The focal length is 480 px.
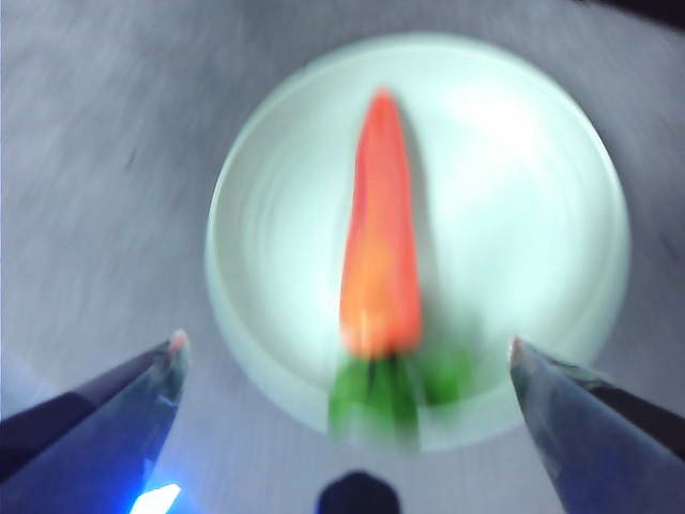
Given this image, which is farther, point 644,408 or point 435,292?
point 435,292

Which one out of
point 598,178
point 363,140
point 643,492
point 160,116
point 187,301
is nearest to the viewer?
point 643,492

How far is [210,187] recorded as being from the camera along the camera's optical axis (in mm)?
280

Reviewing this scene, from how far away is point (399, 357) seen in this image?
8.44 inches

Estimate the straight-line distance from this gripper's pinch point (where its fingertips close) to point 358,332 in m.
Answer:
0.082

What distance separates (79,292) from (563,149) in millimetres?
277

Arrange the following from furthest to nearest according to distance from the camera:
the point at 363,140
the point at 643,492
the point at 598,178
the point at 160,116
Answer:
the point at 160,116 > the point at 363,140 > the point at 598,178 > the point at 643,492

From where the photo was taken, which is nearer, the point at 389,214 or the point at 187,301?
the point at 389,214

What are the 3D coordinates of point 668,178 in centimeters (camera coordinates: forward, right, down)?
(23.3, 15.3, -3.7)

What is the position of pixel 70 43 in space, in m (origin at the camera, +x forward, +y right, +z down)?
(0.314, -0.183, -0.138)

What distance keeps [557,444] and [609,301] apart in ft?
0.523

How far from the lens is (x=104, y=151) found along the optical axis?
0.297 meters

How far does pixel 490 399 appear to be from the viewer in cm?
23.4

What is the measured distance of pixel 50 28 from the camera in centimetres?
32.0

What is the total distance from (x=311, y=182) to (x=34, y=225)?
178mm

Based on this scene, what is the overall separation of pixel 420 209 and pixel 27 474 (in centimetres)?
21.3

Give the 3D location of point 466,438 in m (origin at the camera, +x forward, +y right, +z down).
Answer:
(0.235, 0.056, 0.089)

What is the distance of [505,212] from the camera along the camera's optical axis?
0.243m

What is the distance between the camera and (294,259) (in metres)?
0.261

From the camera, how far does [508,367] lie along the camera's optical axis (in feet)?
0.373

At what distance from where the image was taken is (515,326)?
23.4 cm

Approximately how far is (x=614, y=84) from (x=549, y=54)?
1.41 inches

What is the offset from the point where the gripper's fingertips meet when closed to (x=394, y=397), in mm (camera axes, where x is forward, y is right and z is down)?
(75, 19, 36)

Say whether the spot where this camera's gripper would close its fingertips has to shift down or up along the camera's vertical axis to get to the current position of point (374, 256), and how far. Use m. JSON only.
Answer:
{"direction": "up", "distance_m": 0.025}

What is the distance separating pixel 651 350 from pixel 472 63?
0.520 feet

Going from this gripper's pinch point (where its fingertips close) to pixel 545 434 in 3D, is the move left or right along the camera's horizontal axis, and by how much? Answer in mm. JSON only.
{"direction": "right", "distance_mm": 40}

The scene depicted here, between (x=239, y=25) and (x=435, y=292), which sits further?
(x=239, y=25)
